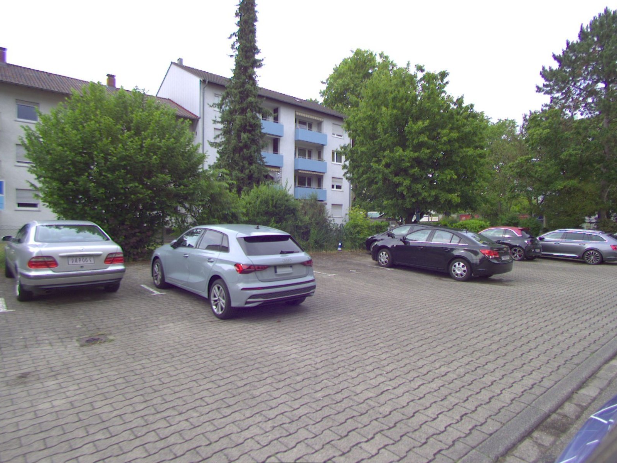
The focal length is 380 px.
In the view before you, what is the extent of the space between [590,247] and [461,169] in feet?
21.4

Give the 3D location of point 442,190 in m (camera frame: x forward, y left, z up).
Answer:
(20.39, -7.06, 2.06)

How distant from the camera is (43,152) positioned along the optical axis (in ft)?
32.8

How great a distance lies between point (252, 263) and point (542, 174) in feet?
94.1

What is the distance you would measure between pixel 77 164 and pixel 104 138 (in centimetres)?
101

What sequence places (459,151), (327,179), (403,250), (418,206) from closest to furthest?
(403,250) → (459,151) → (418,206) → (327,179)

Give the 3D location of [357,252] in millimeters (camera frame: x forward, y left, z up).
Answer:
(17371, -2200, -900)

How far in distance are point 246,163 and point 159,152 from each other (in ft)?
36.8

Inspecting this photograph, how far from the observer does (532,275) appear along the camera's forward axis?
12291 millimetres

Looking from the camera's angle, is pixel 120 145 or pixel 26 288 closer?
pixel 26 288

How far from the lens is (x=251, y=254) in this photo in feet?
19.7

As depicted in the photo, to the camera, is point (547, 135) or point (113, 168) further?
point (547, 135)

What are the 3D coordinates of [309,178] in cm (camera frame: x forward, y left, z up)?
(4143, -3, 558)

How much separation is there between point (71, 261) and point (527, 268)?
14321mm

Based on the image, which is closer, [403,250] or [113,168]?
[113,168]

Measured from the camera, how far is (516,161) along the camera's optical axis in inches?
1099

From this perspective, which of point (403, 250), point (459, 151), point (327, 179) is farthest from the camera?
point (327, 179)

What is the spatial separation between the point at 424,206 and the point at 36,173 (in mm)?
17390

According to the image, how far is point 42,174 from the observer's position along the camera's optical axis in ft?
33.7

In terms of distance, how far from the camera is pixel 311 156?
40178 mm

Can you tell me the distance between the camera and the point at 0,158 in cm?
2322

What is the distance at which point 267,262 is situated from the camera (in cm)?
600

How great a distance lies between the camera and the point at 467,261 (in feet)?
36.2
